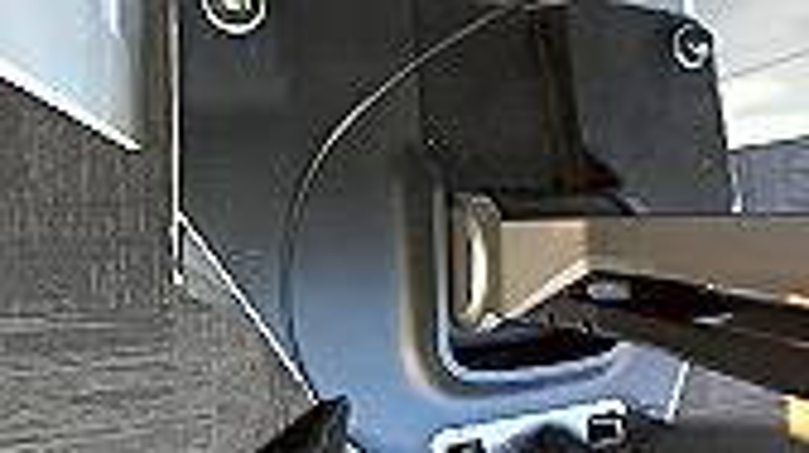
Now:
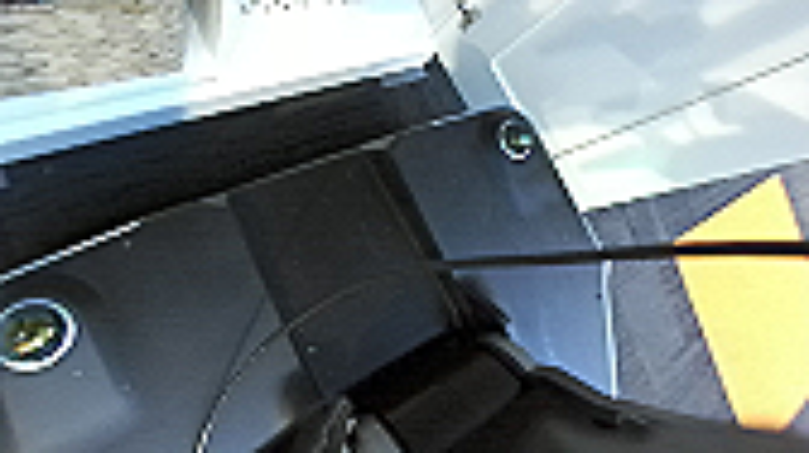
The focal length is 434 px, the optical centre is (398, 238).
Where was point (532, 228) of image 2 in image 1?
[673, 137]
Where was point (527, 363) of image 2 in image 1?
[638, 207]
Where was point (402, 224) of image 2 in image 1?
[547, 81]
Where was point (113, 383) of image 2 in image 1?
[278, 68]
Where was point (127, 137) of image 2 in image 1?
out of view
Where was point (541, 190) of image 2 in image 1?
[698, 106]
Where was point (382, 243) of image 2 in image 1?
[523, 89]
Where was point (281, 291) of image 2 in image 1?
[422, 84]
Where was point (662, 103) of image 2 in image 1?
out of view
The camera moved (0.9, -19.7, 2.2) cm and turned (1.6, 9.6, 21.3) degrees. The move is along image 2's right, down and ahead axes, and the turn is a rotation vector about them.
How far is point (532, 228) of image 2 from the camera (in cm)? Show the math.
Same point in image 1: (673, 137)
Lens distortion: small
Corrected for the turn = (673, 137) rotated by (-1.6, -9.6, -21.3) degrees = (533, 84)
Shift in y = 84 - 228 = -144 px
Pixels from centre = 84 - 238 = -154 px
Depth = (focal length * move down - pixels from centre * move ahead) / shift = (434 * (-19.7) - (-154) * 2.2) / (-144) = (-8549.8 - (-338.8)) / (-144) = -8211 / (-144) = 57.0 cm
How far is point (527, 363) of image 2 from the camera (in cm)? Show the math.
Same point in image 1: (638, 207)
Lens distortion: small
Corrected for the turn = (638, 207) rotated by (-1.6, -9.6, -21.3) degrees = (528, 155)
Shift in y = 155 - 363 = -208 px
Pixels from centre = 155 - 238 = -83 px
Depth = (focal length * move down - pixels from centre * move ahead) / shift = (434 * (-19.7) - (-83) * 2.2) / (-208) = (-8549.8 - (-182.6)) / (-208) = -8367.2 / (-208) = 40.2 cm
